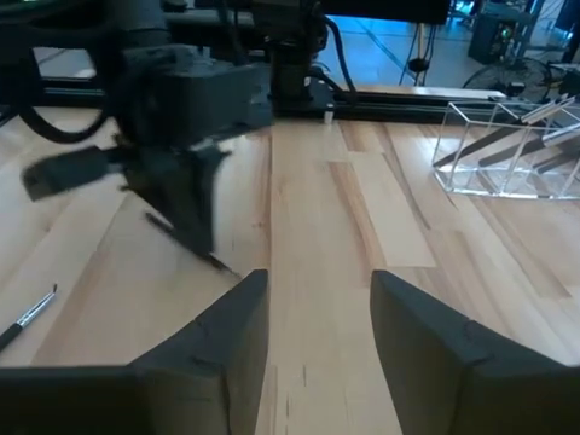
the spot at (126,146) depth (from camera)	25 cm.
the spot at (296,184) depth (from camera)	40 cm.
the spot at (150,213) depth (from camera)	35 cm.
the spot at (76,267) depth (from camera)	29 cm.
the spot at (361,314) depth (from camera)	27 cm.
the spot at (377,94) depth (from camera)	60 cm.
